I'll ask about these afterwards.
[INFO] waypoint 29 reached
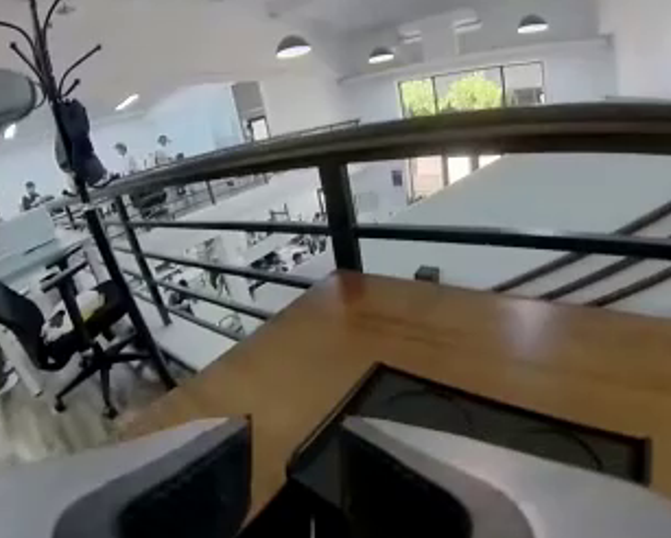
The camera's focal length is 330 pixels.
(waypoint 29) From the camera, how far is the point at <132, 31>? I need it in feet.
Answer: 13.3 feet
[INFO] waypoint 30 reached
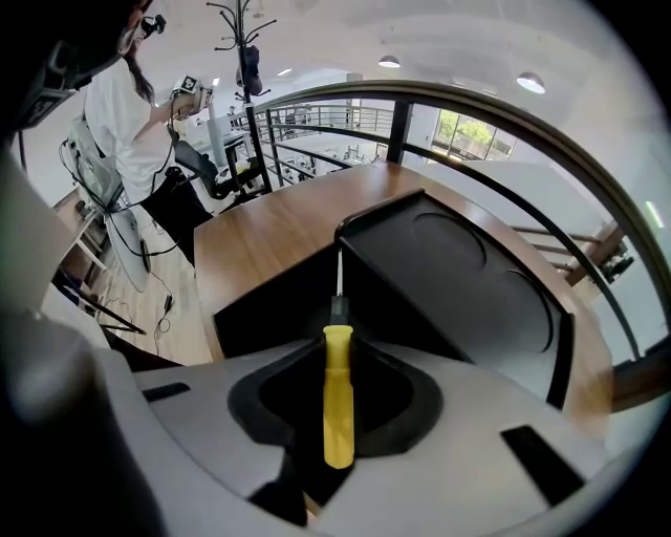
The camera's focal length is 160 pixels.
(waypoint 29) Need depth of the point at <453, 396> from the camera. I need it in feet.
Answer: 0.9 feet
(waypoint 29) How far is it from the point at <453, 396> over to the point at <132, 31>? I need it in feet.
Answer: 21.0 feet
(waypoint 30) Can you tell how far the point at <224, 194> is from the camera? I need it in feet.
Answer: 4.1 feet
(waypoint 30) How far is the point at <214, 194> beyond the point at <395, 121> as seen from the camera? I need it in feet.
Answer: 2.4 feet
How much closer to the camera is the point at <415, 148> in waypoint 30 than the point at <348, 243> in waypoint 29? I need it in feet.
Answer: 1.1 feet
